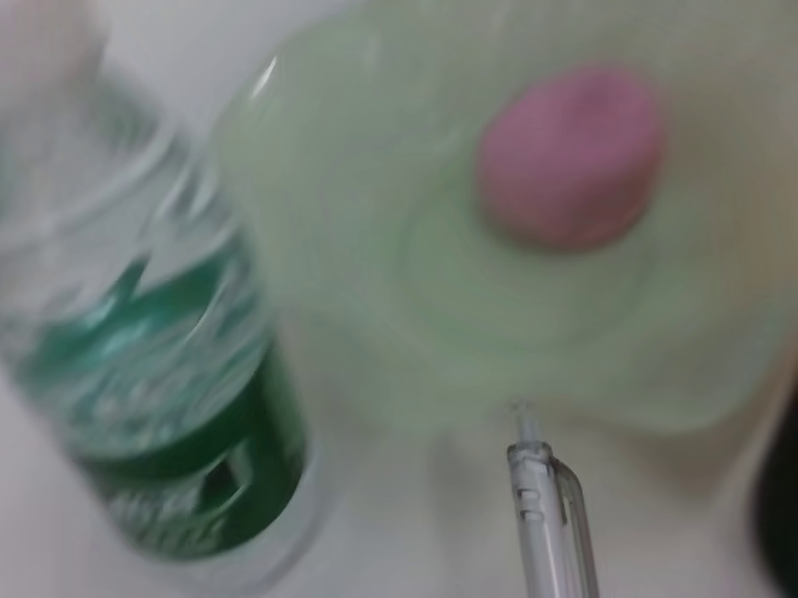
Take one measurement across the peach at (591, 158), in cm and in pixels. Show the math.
Actual size ≈ 6.2 cm
Opposite edges: (476, 158), (664, 158)
Size in pixels = 664 - 476 = 188 px
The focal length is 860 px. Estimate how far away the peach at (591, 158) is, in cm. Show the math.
Depth = focal length × actual size / size in pixels = 860 × 6.2 / 188 = 28.4 cm
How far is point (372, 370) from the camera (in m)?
0.28
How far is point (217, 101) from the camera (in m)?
0.38
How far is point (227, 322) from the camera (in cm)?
18.0
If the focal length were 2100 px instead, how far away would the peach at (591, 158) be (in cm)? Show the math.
Depth = focal length × actual size / size in pixels = 2100 × 6.2 / 188 = 69.3 cm
